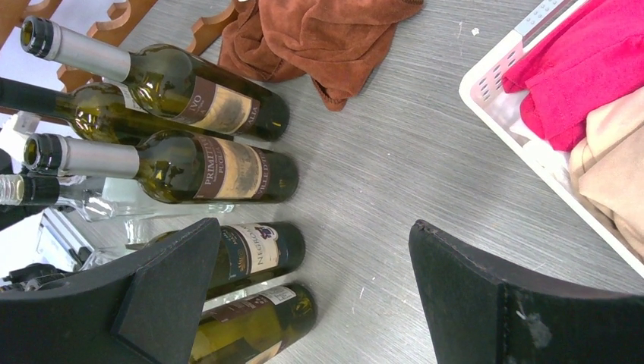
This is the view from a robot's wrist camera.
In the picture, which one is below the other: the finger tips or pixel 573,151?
The finger tips appear below pixel 573,151 in the picture.
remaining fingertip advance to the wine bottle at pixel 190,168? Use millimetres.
127 mm ahead.
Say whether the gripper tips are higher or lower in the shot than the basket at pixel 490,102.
In the shot, the gripper tips appear lower than the basket at pixel 490,102.
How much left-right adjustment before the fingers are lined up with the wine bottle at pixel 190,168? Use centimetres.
11.5 cm left, roughly.
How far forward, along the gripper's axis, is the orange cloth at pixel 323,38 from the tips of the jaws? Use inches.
Roughly 12.8 in.
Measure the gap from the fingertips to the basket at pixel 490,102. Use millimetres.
Around 278 mm to the basket at pixel 490,102.
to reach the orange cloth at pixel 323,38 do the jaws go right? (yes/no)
Yes.
